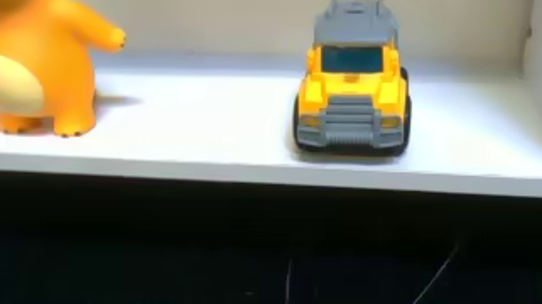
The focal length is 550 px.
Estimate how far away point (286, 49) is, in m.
0.457
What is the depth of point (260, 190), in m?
0.457
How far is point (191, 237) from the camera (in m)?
0.402
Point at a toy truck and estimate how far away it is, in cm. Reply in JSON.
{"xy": [352, 103], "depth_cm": 27.4}
